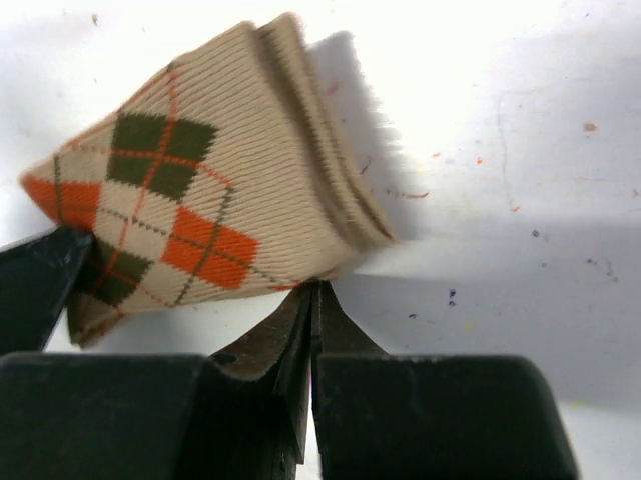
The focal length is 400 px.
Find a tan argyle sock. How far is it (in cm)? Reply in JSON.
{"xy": [216, 189], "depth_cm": 13.0}
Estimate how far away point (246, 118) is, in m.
0.116
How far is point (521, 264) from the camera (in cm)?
11.9
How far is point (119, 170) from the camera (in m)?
0.142
